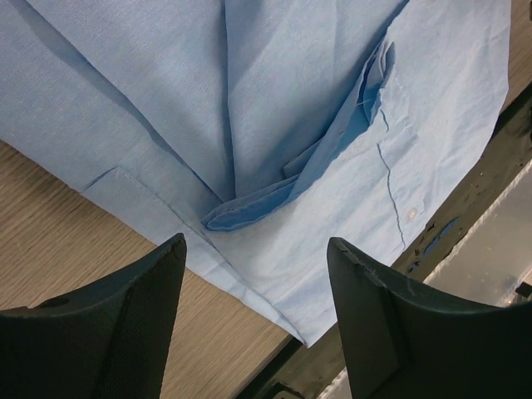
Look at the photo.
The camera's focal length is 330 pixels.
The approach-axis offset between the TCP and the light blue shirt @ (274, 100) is 2.4 inches.
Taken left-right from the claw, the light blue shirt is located 0.3 inches right.
